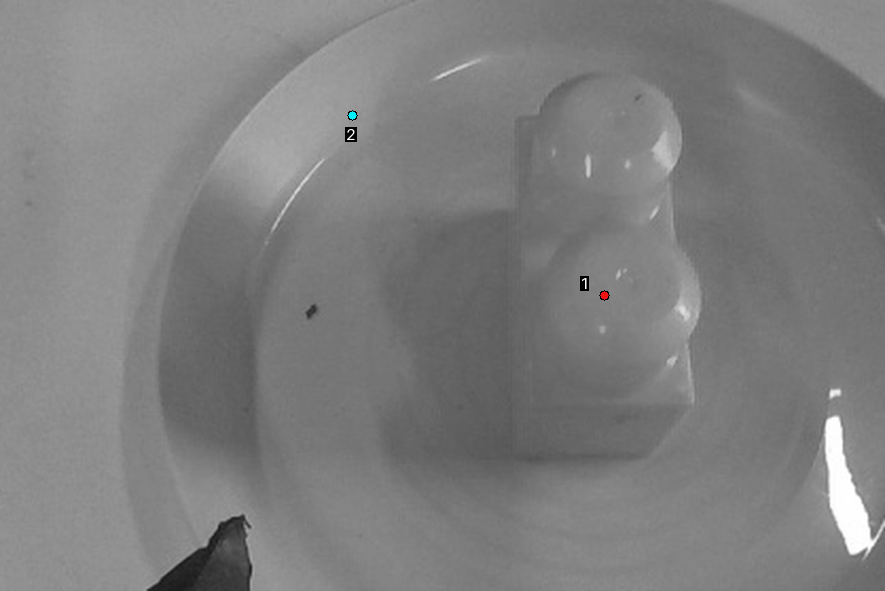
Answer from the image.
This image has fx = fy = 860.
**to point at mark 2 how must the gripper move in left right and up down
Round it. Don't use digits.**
Left five centimetres / up two centimetres

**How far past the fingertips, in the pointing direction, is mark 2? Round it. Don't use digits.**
Fourteen centimetres

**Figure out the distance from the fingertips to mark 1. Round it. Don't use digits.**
Six centimetres

